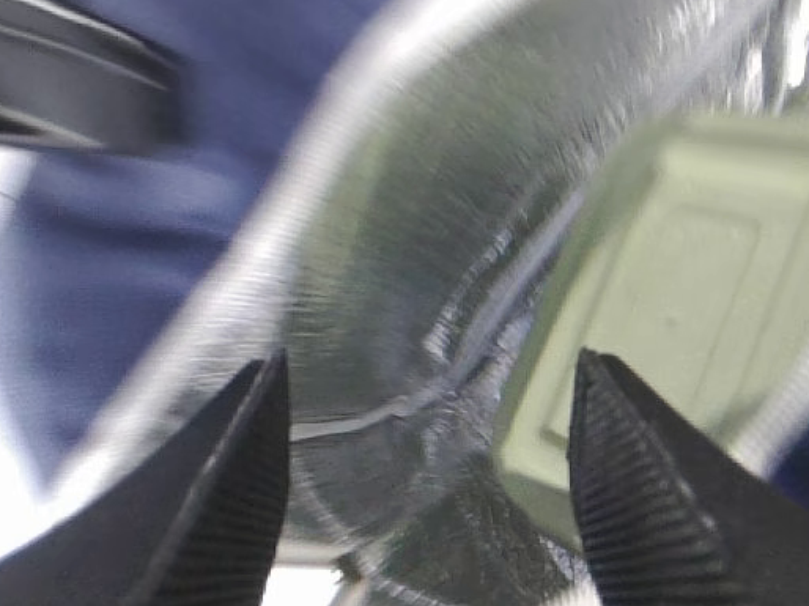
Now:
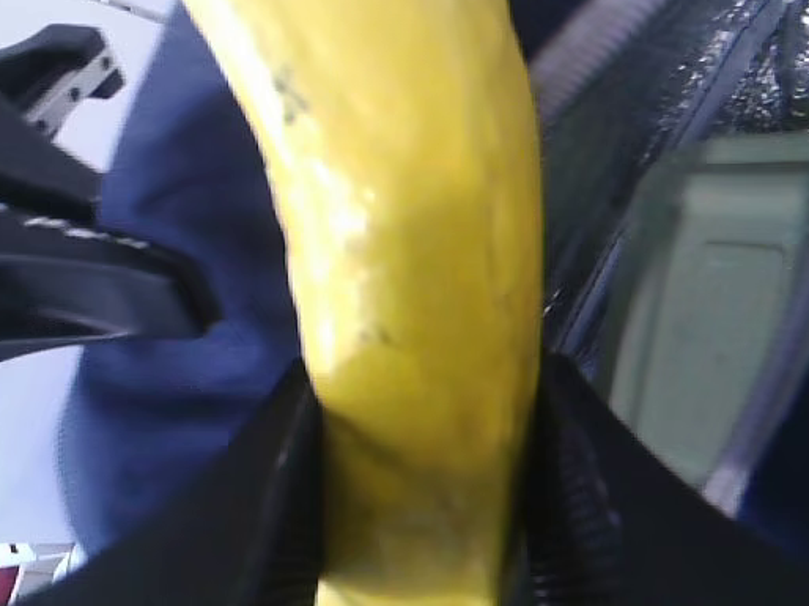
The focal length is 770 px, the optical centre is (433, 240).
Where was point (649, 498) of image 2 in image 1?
on the gripper
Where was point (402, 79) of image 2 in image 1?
out of view
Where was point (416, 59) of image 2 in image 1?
out of view
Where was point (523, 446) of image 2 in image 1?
on the gripper
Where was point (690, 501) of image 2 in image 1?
on the gripper
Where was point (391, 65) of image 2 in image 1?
out of view
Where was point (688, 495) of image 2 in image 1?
on the gripper
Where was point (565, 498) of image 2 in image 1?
on the gripper
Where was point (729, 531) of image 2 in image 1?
on the gripper
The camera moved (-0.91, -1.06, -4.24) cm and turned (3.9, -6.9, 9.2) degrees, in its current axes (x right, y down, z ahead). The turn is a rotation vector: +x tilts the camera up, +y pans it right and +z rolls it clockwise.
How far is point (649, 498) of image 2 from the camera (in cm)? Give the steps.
Match in image 1: it moves with the camera, so can't triangulate
Depth by eye: about 7.8 cm
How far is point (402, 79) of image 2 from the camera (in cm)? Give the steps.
Match in image 1: out of view, so can't triangulate
Depth by eye: about 8.0 cm
